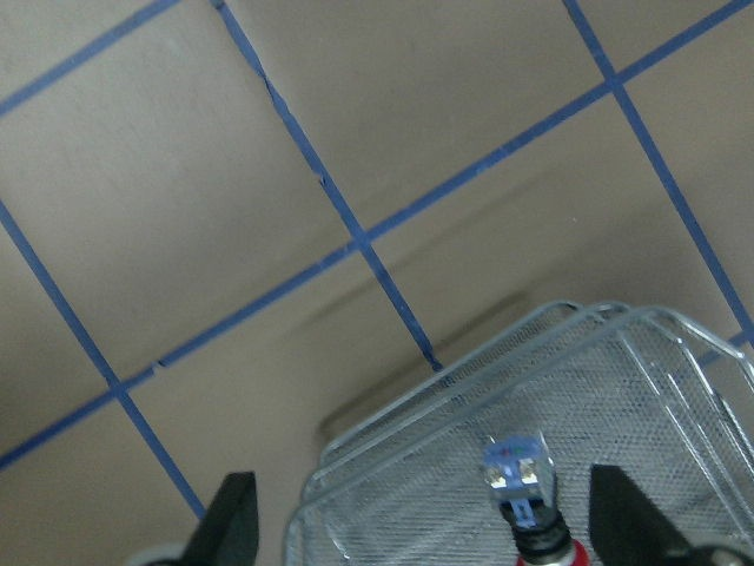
| the button at pixel 526,502 forward distance from tips along the gripper's axis | 16.6 cm |
| the button at pixel 526,502 offset left or right of the fingertips | Right 7.7 cm |
